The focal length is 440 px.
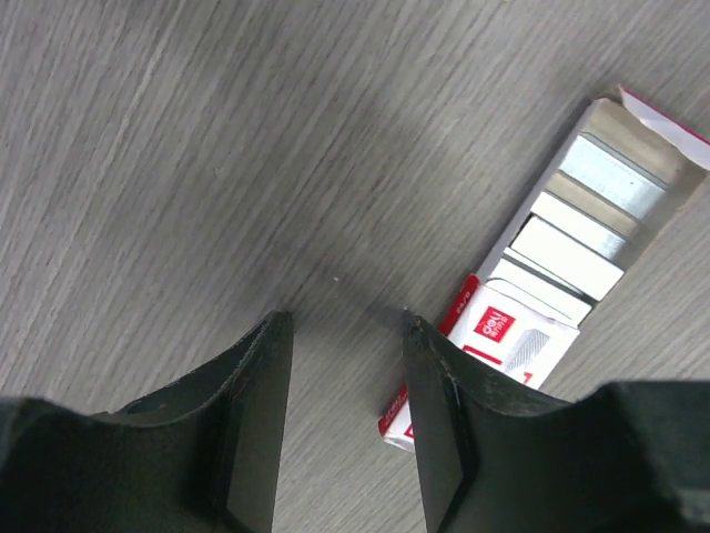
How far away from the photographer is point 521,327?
0.457 feet

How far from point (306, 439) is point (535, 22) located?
160 mm

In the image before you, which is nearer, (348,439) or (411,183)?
(411,183)

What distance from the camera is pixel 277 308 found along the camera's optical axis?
15.1 cm

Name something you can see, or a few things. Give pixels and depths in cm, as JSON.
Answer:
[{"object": "box", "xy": [507, 337], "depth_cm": 14.0}]

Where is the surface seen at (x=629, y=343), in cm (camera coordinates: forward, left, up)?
(15.4, -9.8, -2.7)

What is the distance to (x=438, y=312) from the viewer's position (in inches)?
5.93

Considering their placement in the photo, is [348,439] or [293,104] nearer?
[293,104]

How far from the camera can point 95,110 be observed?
0.420 ft

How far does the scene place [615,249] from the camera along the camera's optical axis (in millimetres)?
134

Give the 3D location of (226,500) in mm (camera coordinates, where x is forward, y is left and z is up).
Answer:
(71, 21, -38)

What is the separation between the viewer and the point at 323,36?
120mm

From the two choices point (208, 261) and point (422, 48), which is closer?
point (422, 48)

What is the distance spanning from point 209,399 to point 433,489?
0.055m

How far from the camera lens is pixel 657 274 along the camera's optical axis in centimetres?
14.5

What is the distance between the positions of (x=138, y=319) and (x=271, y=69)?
0.315 ft

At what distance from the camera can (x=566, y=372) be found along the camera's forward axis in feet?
0.522

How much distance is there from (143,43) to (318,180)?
0.062m
